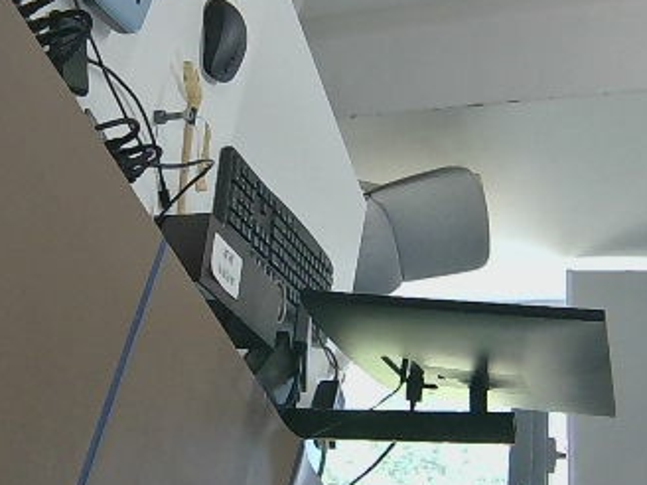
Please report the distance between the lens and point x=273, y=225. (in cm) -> It's 128.3 centimetres away.
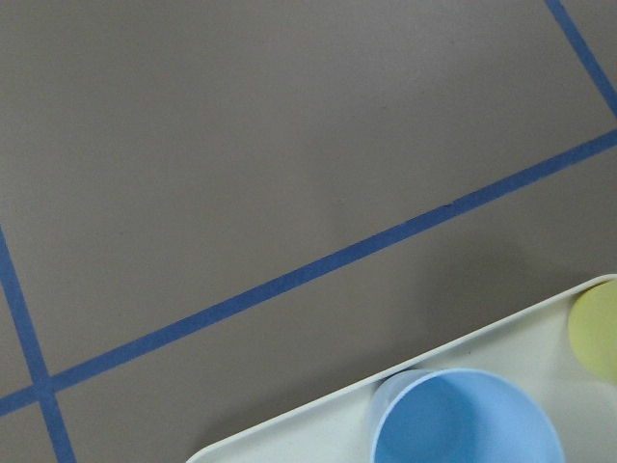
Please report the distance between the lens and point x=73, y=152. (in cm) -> It's 28.8 centimetres away.
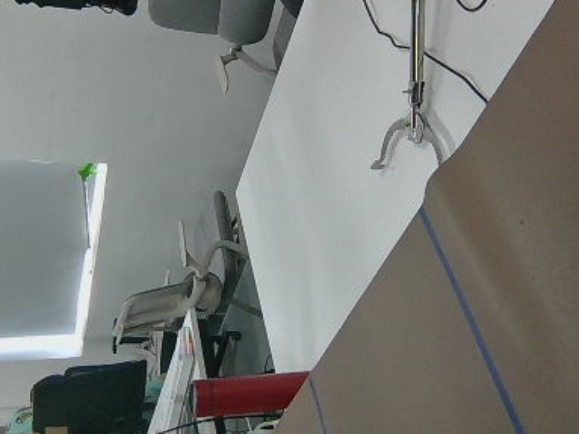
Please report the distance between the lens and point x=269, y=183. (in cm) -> It's 152.6 centimetres away.
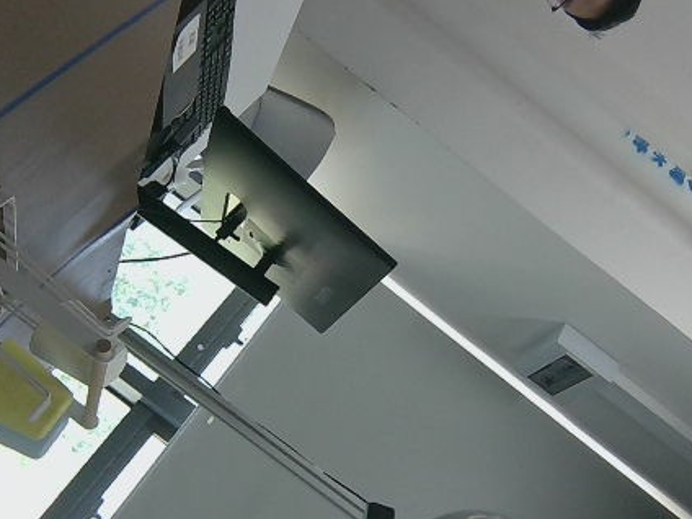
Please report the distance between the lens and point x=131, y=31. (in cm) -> It's 71.6 centimetres away.
